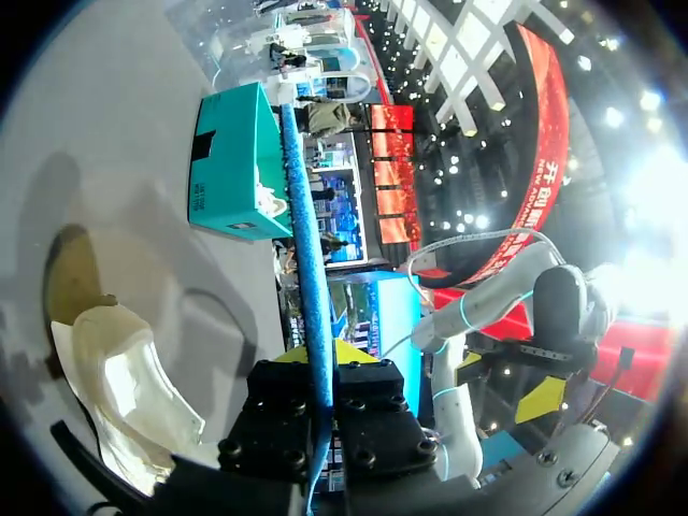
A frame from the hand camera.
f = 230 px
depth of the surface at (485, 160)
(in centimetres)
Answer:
410
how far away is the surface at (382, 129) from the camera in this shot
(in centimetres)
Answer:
637
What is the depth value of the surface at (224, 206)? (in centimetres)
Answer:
35
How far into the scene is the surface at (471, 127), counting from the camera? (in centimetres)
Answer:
404
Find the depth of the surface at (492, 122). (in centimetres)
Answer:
351
